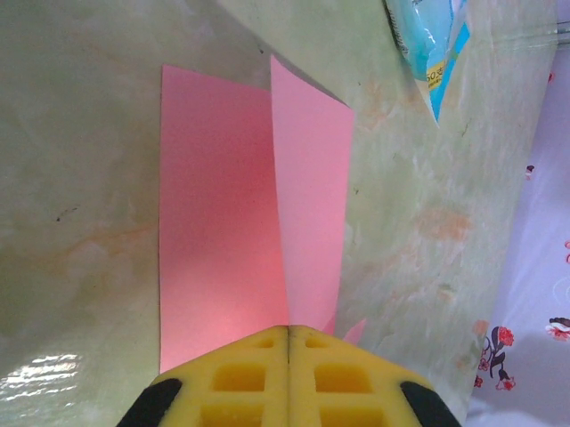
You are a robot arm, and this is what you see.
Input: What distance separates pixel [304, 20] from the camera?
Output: approx. 5.3 inches
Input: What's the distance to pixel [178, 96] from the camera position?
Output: approx. 4.0 inches
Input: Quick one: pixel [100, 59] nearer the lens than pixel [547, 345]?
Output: yep
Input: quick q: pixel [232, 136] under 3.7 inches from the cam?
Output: nope
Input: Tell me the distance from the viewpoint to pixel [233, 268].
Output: approx. 5.1 inches
